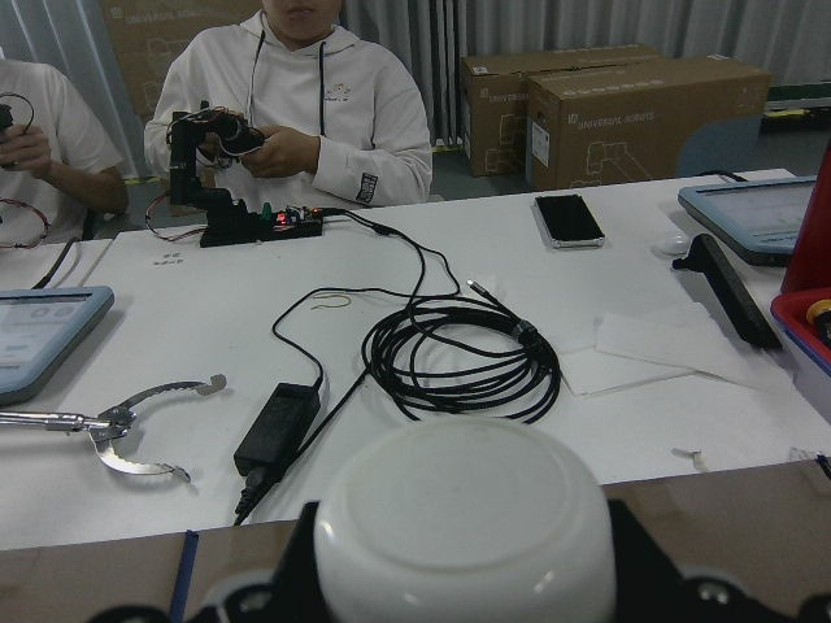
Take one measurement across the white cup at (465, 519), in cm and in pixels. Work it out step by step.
Real size ≈ 5.7 cm
Edge pixels: (316, 519), (609, 519)
Apparent size = 609 - 316 = 293 px
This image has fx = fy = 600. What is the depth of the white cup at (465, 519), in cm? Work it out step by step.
Distance from the camera = focal length × real size / apparent size = 600 × 5.7 / 293 = 11.7 cm
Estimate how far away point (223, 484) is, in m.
0.577
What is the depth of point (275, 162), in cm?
113.6
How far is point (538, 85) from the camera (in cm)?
256.7
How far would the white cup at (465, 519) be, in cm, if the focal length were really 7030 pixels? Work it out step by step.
Distance from the camera = focal length × real size / apparent size = 7030 × 5.7 / 293 = 136.8 cm
